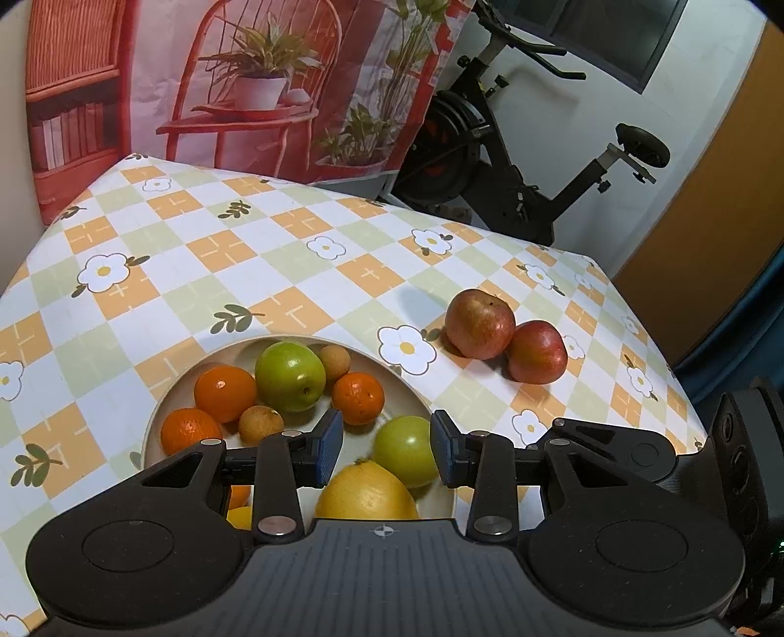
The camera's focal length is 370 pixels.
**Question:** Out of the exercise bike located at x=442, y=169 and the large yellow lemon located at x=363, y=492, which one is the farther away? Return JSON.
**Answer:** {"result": "exercise bike"}

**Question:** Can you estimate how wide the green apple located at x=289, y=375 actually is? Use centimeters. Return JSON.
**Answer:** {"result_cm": 4.6}

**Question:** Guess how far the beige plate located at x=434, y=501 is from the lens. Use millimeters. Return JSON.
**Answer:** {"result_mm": 221}

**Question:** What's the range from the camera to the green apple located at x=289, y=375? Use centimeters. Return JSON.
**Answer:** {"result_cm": 22.1}

